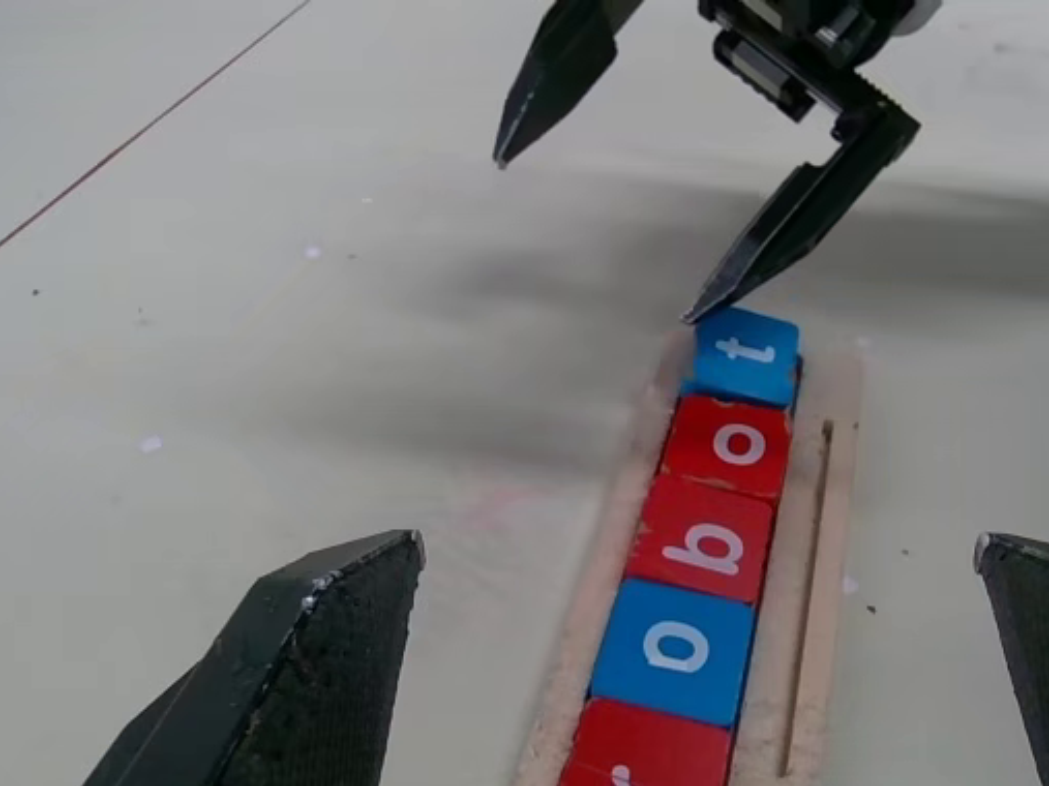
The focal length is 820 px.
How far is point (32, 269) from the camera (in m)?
0.230
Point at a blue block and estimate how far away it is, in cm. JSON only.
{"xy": [675, 650], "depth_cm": 16.4}
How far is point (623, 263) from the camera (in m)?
0.254
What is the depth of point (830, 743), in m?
0.161
